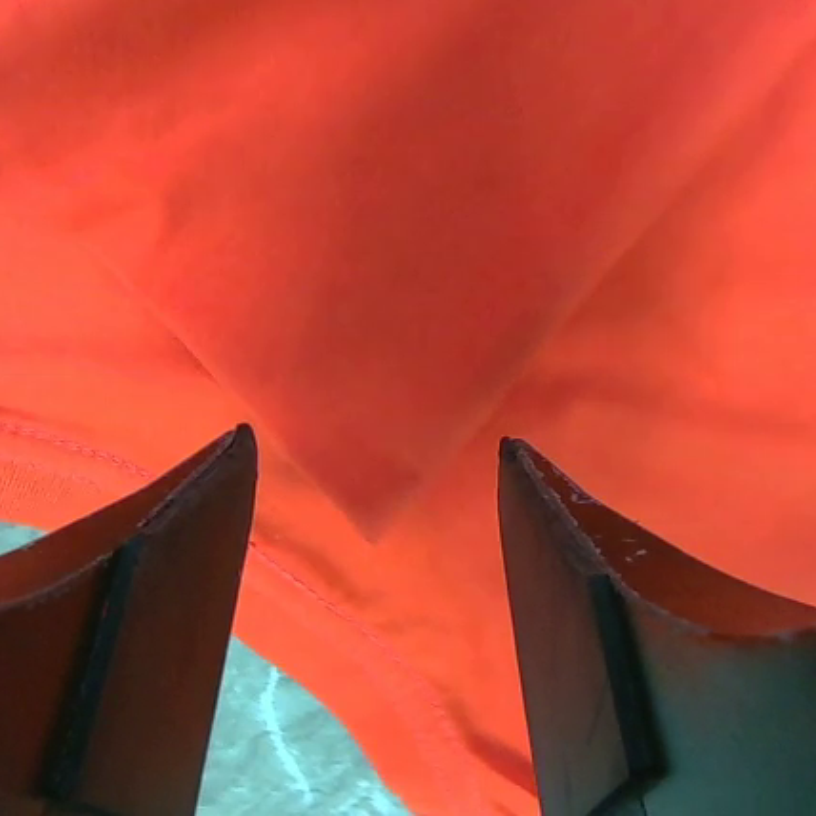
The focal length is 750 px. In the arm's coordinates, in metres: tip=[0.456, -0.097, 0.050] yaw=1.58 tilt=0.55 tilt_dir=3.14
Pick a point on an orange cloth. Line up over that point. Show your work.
Orange cloth: at (639, 187)
Spot straight below the gripper: (380, 394)
Offset right in the picture ≈ 0.056 m
Offset up in the picture ≈ 0.049 m
Picture right, in the arm's axes = (cos(yaw), sin(yaw)) = (cos(1.58), sin(1.58)) = (-0.009, 1.000)
Picture up, in the arm's axes = (-sin(yaw), cos(yaw)) = (-1.000, -0.009)
Move = offset right × picture right + offset up × picture up = 0.056 × (-0.009, 1.000) + 0.049 × (-1.000, -0.009) = (-0.050, 0.056) m
New position = tip + move = (0.456, -0.097) + (-0.050, 0.056) = (0.406, -0.041) m
Length of the move = √((-0.050)² + 0.056²) = 0.075 m
Lined up already (within 0.02 m)? 0.075 ≥ 0.02, so no
